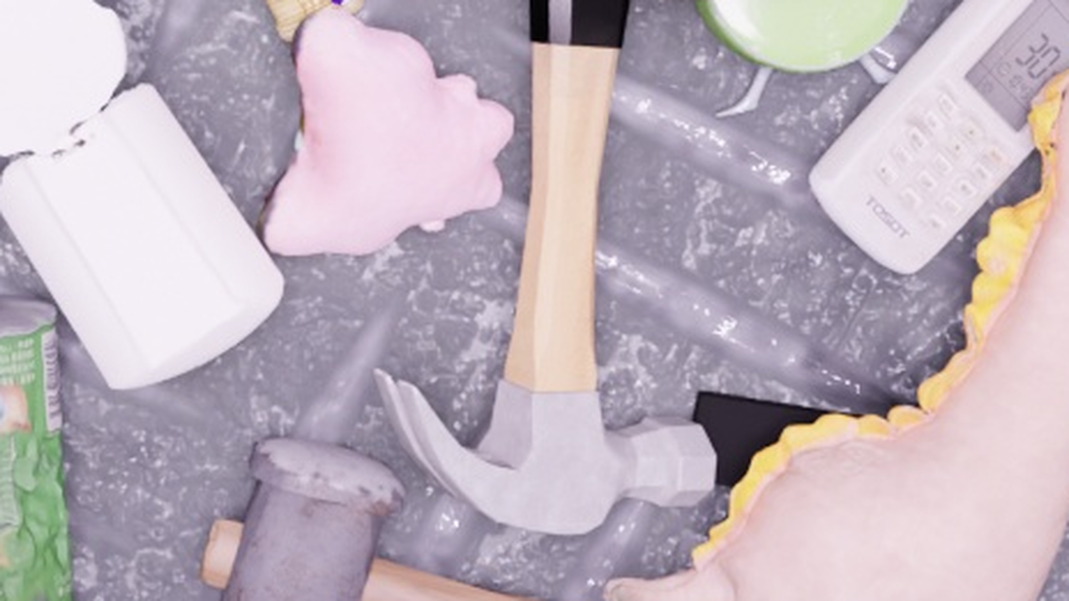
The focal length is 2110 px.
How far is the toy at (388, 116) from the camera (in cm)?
79.8
